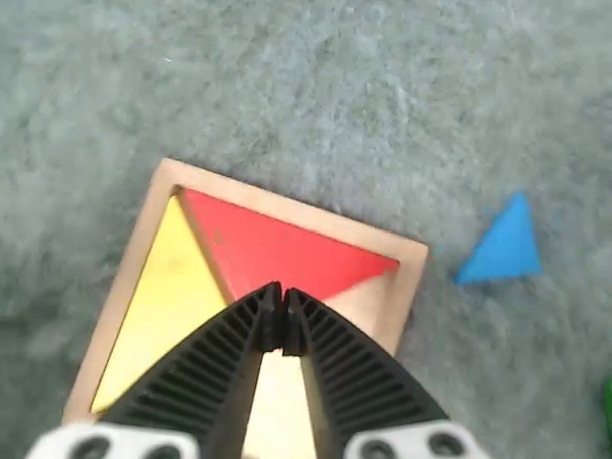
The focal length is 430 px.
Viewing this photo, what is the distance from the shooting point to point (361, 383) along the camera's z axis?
3.52 inches

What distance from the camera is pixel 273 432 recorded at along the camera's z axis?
184 mm

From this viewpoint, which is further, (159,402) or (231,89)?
(231,89)

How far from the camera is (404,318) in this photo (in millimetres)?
180

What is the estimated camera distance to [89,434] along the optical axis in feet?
0.23

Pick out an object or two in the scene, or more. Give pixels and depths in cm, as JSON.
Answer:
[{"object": "red triangle", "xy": [276, 250], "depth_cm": 18.6}, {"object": "yellow triangle", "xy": [170, 296], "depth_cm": 19.0}, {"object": "blue triangle", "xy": [502, 245], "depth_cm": 18.2}]

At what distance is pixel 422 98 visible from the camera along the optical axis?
0.20 meters

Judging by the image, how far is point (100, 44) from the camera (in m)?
0.21

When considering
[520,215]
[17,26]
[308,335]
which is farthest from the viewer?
[17,26]

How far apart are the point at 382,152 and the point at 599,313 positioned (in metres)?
0.12

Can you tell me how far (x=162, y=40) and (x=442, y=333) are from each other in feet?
0.60

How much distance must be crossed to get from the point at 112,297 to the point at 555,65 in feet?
0.73

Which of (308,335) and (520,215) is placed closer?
(308,335)

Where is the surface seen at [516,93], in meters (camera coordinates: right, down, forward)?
(0.097, -0.059, 0.196)

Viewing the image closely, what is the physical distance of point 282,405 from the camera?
0.18 meters

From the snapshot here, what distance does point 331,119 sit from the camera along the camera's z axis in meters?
0.20

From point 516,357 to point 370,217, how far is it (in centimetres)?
8.5

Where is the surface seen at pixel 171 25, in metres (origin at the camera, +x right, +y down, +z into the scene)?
(-0.061, -0.093, 0.205)
